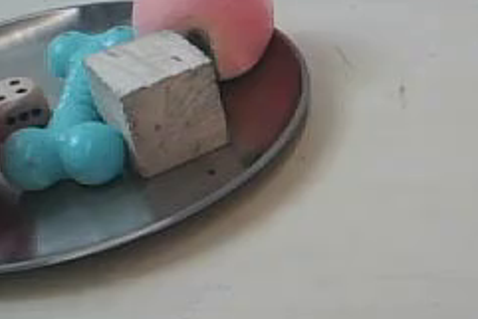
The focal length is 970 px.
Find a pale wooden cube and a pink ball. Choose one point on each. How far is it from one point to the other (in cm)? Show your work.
Pale wooden cube: at (155, 98), depth: about 46.9 cm
Pink ball: at (203, 6), depth: about 52.5 cm
Gap in the image plane: about 5.4 cm
Depth gap = 52.5 - 46.9 = 5.6 cm
Total distance = sqrt(gap in the image plane^2 + depth gap^2) = sqrt(5.4^2 + 5.6^2) = 7.8 cm
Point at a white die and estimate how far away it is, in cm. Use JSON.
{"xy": [16, 98], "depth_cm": 51.6}
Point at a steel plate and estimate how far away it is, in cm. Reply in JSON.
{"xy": [240, 135], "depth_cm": 51.1}
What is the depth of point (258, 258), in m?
0.428
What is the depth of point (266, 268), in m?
0.422
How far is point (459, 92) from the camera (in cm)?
53.3
